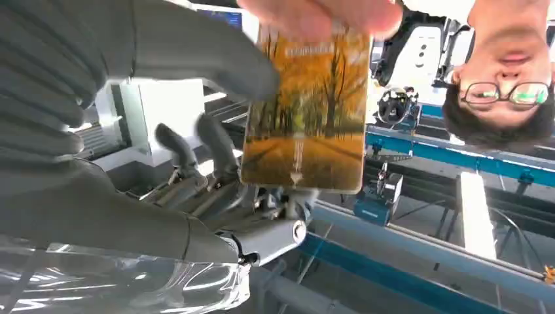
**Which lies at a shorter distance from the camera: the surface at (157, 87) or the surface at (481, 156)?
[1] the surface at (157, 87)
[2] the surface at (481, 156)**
1

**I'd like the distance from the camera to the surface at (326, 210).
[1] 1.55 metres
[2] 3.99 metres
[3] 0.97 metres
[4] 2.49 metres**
4

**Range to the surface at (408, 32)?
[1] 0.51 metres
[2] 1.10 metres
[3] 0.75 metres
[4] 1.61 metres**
4

